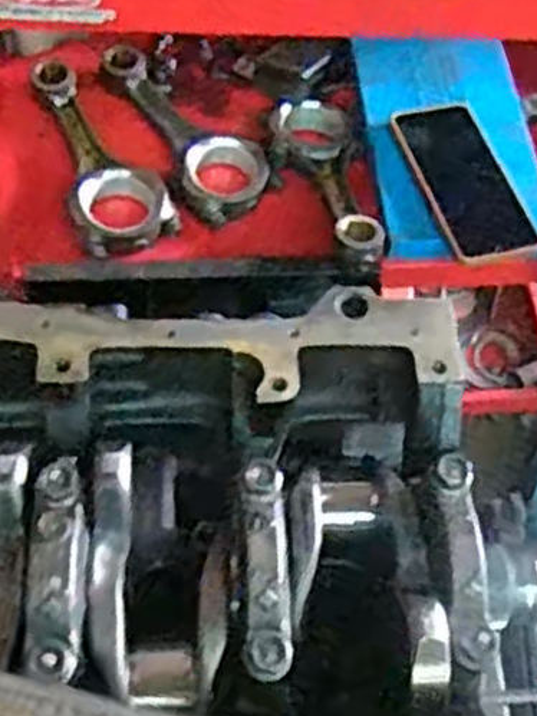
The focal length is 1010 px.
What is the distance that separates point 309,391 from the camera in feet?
1.861

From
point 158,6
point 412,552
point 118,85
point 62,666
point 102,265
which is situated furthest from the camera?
point 118,85

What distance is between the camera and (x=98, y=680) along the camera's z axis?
48.4 centimetres

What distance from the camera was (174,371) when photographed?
0.585 metres

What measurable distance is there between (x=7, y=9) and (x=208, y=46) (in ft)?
1.498

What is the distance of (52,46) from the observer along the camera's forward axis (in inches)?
39.16

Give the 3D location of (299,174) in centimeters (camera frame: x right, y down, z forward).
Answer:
(2.9, -16.8, 92.7)

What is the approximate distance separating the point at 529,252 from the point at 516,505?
0.739 feet

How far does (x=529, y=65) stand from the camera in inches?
41.95

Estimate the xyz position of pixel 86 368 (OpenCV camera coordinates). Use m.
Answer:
(-0.096, 0.006, 0.537)

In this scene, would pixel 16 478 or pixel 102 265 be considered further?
pixel 102 265

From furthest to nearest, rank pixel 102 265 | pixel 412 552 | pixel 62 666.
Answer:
pixel 102 265 > pixel 412 552 > pixel 62 666

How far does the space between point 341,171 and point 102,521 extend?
1.688 feet

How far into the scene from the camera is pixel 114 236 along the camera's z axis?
872 mm

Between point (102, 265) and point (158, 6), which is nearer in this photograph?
point (158, 6)

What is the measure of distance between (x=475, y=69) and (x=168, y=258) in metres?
0.357

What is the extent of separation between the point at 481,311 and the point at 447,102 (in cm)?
38.0

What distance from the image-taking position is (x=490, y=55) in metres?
0.983

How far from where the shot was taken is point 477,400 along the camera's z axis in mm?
1168

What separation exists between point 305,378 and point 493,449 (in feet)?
2.747

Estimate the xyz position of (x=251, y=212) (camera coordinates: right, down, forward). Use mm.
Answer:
(-15, -132, 912)

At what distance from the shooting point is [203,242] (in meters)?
0.892
